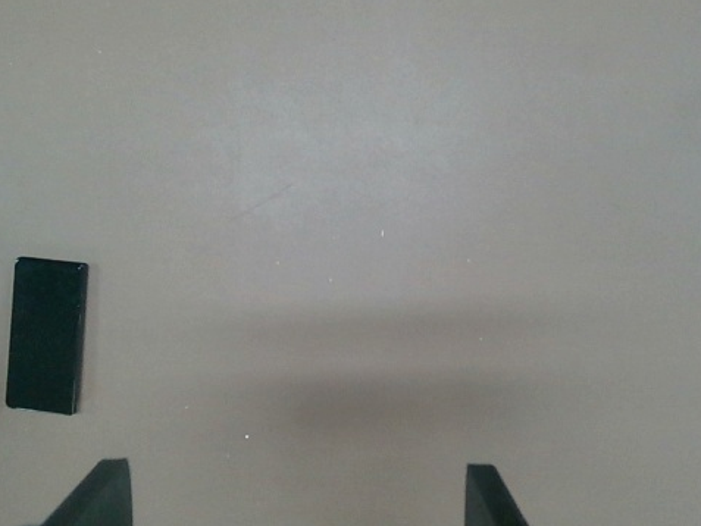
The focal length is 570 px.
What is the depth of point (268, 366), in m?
0.580
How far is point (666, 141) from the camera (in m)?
0.549
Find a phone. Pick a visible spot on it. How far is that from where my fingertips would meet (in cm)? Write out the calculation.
Where the fingertips would meet: at (304, 476), depth ≈ 16.4 cm
Phone: at (47, 335), depth ≈ 57.1 cm
Forward = object depth - fingertip depth = 57.1 - 16.4 = 40.7 cm
Right of the fingertips ≈ -28.6 cm
Down from the fingertips ≈ 0.7 cm
Total distance = √(forward² + right² + down²) = √(40.7² + (-28.6)² + 0.7²) = 49.7 cm
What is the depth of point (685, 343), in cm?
56.7
